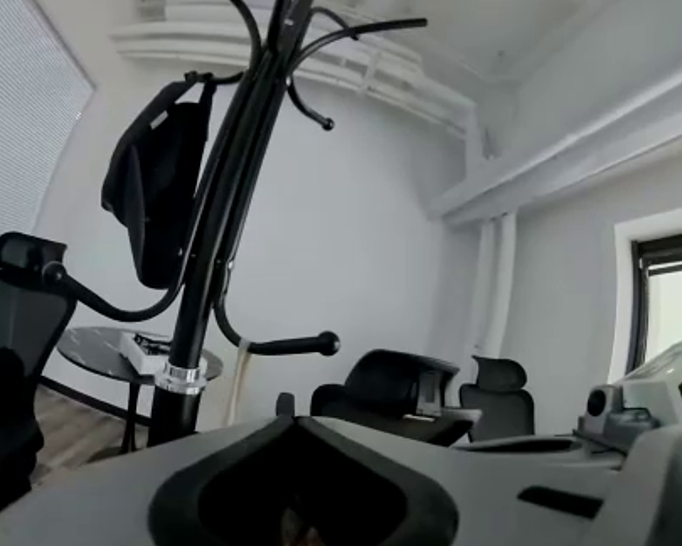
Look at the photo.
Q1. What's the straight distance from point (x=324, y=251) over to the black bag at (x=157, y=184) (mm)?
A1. About 1453 mm.

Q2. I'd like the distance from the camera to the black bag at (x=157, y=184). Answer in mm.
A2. About 283 mm.

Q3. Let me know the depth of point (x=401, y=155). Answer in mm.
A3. About 1994 mm.

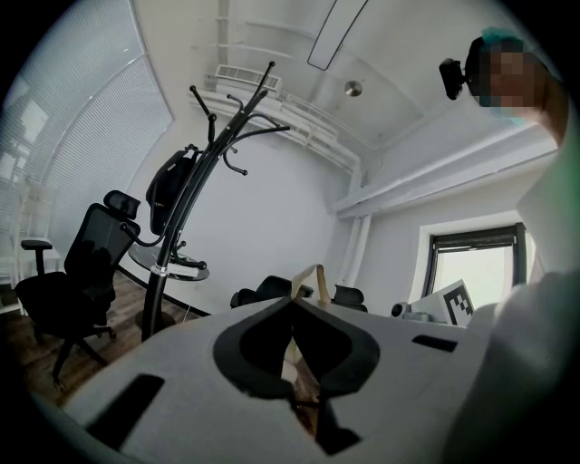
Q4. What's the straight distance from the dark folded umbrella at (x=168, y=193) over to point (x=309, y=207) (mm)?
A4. About 1764 mm.

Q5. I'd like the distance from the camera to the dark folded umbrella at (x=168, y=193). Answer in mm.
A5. About 369 mm.

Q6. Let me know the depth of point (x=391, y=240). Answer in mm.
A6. About 1295 mm.

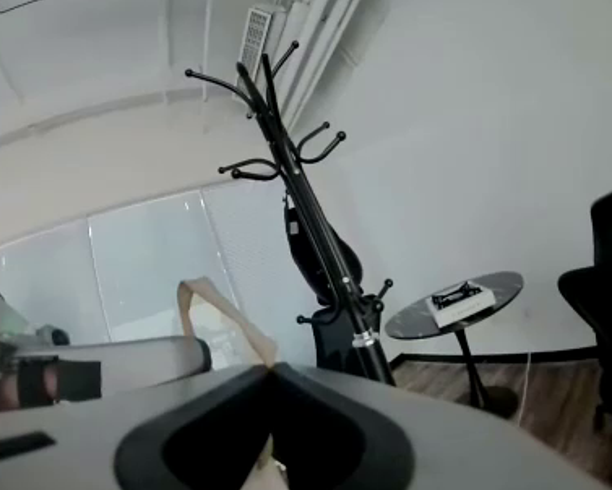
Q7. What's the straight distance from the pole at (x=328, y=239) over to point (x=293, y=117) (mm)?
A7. About 2299 mm.

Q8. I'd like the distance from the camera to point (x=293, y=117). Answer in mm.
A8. About 2371 mm.

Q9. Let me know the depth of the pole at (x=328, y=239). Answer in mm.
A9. About 489 mm.

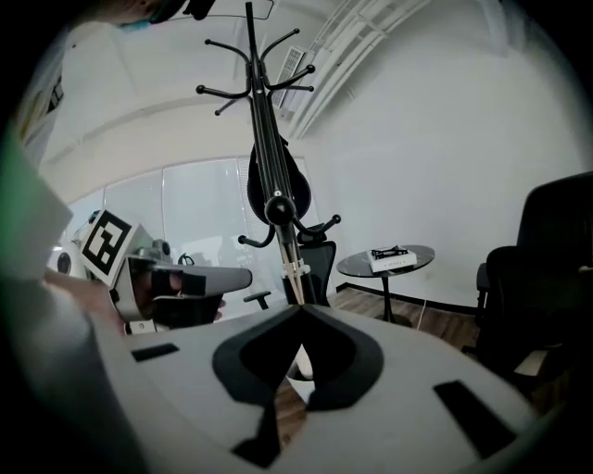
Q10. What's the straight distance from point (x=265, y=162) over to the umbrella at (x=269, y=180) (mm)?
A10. About 37 mm.

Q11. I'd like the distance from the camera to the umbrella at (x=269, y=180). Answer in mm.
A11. About 215 mm.

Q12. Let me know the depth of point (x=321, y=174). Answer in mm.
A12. About 2307 mm.

